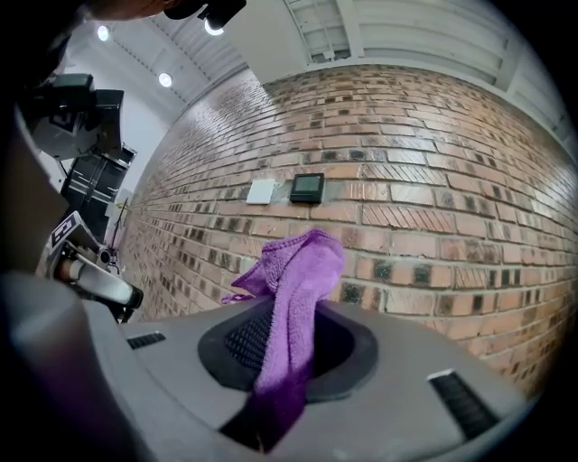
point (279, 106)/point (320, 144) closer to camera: point (320, 144)
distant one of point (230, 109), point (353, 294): point (230, 109)
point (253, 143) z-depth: 56.0 cm
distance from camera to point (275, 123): 54.9 cm
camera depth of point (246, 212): 44.5 cm
